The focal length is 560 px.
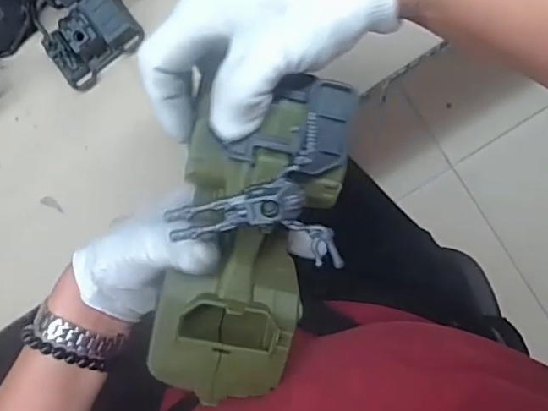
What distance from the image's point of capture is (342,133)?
28.0cm

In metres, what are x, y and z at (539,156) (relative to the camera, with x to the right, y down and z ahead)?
(0.498, -0.091, 1.081)

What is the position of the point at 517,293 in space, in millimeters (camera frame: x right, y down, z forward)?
(458, 169, 1069)

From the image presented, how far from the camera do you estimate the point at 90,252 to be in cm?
33.5

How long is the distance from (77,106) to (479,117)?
2.929 ft

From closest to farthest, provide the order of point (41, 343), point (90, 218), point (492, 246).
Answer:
point (41, 343), point (90, 218), point (492, 246)

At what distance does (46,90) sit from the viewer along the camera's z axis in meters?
0.431

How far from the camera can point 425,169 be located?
1.130 meters

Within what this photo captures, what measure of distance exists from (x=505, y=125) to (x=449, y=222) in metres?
0.219

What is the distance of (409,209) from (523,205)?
0.753ft

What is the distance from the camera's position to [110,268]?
1.064 ft

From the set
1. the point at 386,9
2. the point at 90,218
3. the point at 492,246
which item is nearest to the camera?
the point at 386,9

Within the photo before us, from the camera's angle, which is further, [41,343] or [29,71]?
[29,71]

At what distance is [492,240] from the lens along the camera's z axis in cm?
108.9

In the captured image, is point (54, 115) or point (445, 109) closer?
point (54, 115)

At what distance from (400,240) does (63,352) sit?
0.337m

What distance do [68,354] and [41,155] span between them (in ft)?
0.542

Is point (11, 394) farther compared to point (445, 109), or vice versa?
point (445, 109)

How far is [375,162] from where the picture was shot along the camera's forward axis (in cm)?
111.7

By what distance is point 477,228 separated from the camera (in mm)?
1091

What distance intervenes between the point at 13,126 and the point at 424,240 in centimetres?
39.0

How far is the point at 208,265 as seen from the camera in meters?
0.281

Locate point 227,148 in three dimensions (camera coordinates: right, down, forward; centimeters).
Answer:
(-2.3, -2.7, 27.2)
